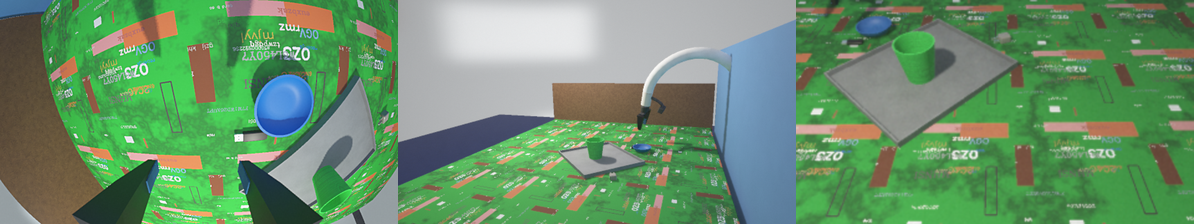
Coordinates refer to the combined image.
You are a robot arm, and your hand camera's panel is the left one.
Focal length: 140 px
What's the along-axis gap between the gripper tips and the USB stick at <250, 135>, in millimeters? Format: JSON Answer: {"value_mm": 74}
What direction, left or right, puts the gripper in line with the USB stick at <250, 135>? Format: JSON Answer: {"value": "right"}
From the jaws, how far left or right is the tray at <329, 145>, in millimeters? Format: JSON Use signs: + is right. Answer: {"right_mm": 240}
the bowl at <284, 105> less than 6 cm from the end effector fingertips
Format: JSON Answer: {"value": false}
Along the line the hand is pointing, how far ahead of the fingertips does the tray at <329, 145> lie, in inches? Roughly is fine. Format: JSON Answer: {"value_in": 2}
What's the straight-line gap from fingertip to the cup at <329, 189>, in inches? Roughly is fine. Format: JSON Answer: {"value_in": 10}
